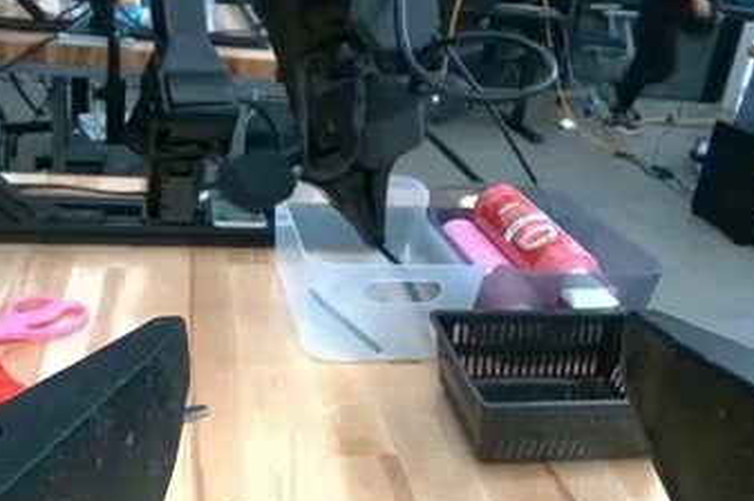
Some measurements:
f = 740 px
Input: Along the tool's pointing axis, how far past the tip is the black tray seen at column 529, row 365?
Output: roughly 0.370 meters
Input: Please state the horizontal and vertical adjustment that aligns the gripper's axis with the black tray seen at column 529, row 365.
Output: right by 0.115 meters / down by 0.222 meters
